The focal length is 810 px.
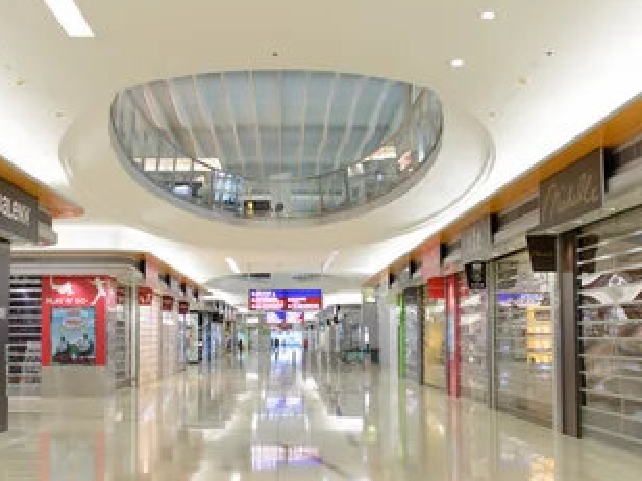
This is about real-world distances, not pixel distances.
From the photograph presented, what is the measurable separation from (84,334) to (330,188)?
22.3ft

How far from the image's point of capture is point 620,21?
6787mm

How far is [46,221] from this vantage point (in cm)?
1231

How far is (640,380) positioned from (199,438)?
560cm

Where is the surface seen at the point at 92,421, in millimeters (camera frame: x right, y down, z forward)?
(-3783, 3003, 13173)

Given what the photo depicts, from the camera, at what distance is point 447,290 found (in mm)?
19190

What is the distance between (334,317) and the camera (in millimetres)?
54623

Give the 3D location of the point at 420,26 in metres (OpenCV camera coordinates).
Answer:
(0.81, -1.77, 6.84)

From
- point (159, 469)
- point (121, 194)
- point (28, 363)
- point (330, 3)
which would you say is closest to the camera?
point (330, 3)

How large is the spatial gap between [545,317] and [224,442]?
18.4 feet

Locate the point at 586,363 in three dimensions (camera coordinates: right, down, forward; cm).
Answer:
(358, 167, 1110)

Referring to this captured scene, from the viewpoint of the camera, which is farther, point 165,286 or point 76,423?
point 165,286

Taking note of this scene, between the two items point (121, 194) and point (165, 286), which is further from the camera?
point (165, 286)

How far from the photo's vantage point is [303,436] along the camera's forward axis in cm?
1113

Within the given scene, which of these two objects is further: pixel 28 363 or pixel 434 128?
pixel 28 363

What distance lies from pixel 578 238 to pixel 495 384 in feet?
15.9

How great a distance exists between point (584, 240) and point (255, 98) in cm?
991

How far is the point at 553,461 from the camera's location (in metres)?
9.07

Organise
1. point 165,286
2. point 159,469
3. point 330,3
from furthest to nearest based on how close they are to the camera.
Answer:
point 165,286, point 159,469, point 330,3

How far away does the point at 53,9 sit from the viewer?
6.26 meters

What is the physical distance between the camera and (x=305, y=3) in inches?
248

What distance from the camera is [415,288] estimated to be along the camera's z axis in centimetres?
2431

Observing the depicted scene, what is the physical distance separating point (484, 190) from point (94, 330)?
10309 mm
